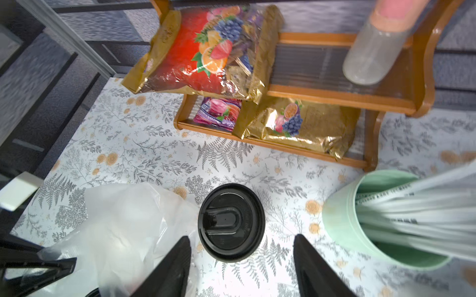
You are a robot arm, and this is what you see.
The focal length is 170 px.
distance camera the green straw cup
Roughly 9.8 inches.
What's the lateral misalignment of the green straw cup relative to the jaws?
It comes to 6.1 inches to the right.
